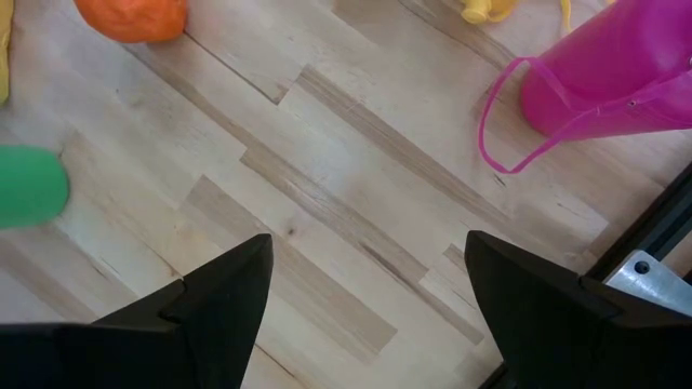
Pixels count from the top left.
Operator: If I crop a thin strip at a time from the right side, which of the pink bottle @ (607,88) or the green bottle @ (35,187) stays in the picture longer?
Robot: the green bottle
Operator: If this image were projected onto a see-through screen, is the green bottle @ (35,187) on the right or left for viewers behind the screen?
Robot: right
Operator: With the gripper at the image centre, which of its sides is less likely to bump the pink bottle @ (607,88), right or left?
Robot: left
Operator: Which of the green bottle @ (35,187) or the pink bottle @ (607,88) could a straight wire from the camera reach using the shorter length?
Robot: the pink bottle
